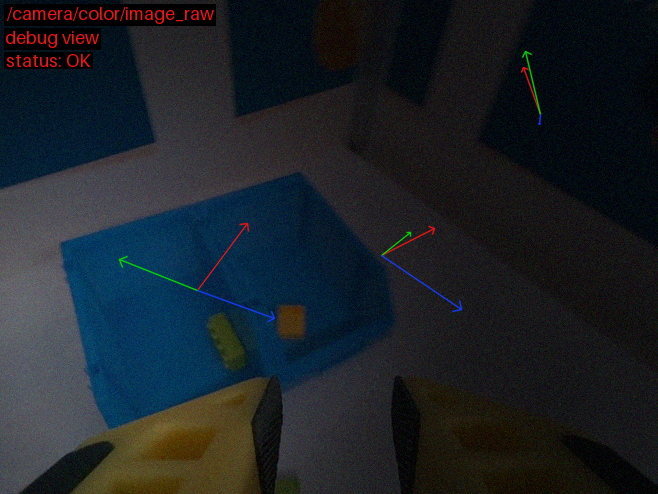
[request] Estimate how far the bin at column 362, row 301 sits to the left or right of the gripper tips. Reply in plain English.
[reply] Just about 3.7 cm to the right.
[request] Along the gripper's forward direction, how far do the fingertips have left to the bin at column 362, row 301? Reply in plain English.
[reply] That'd be 36.1 cm.
